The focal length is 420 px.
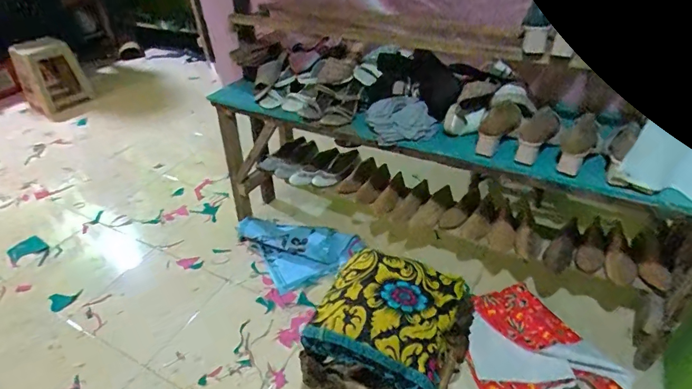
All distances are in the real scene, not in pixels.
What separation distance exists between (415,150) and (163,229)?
45.19 inches

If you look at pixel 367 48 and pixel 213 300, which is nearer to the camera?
pixel 367 48

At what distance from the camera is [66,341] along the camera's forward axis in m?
1.398

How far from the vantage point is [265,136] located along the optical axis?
1.440m

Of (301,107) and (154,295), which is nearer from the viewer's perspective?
(301,107)

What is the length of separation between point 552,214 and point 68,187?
7.131 feet

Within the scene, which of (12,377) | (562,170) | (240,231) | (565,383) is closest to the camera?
(562,170)

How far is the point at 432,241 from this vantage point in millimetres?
1663

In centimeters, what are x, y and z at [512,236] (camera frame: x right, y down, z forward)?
(52.6, 13.2, 133.7)

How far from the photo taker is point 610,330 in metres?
1.369

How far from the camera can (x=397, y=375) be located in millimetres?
751

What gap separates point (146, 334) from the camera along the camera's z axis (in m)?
1.415

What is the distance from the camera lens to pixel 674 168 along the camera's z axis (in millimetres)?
899

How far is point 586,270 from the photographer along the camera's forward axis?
4.151 feet

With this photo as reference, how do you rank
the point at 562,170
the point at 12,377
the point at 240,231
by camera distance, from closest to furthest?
the point at 562,170 < the point at 12,377 < the point at 240,231

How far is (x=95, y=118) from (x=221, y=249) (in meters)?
1.404

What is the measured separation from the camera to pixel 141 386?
4.182 feet

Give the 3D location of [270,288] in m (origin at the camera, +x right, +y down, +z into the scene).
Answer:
(-0.271, 0.340, 1.531)

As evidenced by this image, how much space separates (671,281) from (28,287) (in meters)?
2.123

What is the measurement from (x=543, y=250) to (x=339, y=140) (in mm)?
723

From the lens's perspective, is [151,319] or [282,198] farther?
[282,198]

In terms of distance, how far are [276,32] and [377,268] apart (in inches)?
38.20

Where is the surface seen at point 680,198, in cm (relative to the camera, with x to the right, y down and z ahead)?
(71.5, 0.8, 90.8)
